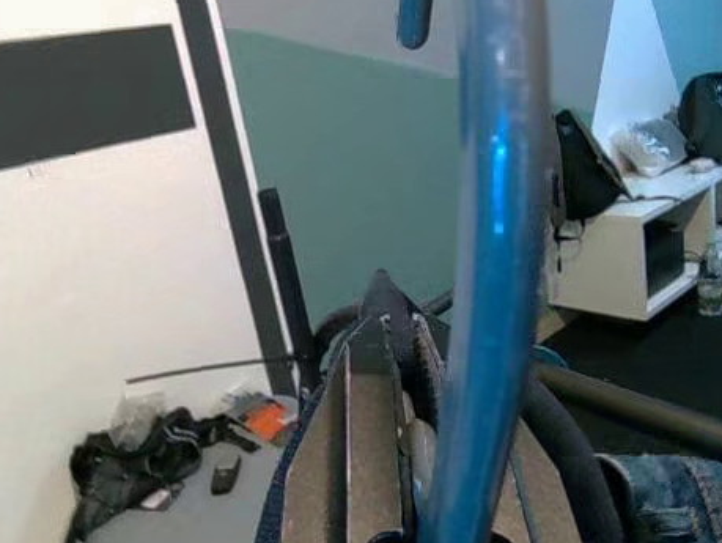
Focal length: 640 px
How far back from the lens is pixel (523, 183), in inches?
~2.2 in
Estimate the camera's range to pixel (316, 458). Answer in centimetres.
~7.5 cm
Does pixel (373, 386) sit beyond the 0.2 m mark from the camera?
No
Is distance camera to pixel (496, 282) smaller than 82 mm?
Yes
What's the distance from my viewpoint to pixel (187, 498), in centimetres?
~115.9 cm
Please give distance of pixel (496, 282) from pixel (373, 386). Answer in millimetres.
~31 mm
